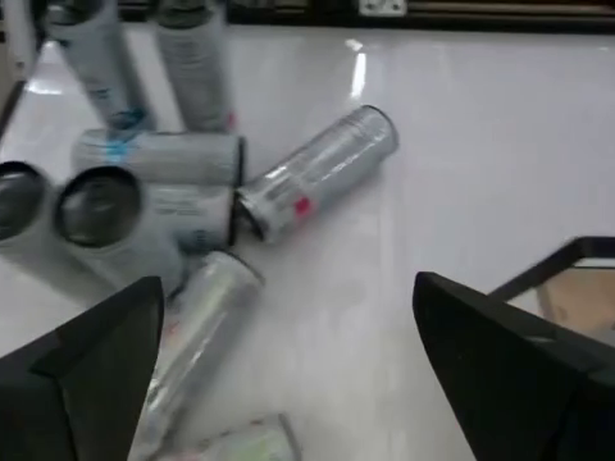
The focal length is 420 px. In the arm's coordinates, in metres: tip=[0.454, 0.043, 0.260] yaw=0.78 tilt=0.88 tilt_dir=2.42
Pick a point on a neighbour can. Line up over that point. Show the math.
Neighbour can: at (9, 202)
Going straight down, the gripper lands at: (285, 409)
Gap right in the image: about -0.160 m
Gap up in the image: about 0.096 m
Image right, in the arm's axes = (cos(yaw), sin(yaw)) = (cos(0.78), sin(0.78)) = (0.711, 0.703)
Image up, in the arm's axes = (-sin(yaw), cos(yaw)) = (-0.703, 0.711)
Move = gap right * image right + gap up * image up = -0.160 * (0.711, 0.703) + 0.096 * (-0.703, 0.711) = (-0.181, -0.044) m
Goal = tip + move = (0.454, 0.043) + (-0.181, -0.044) = (0.273, -0.001) m
Length of the move = sqrt((-0.181)^2 + (-0.044)^2) = 0.186 m
Lined up to begin with (within 0.02 m)? 0.186 >= 0.02, so no
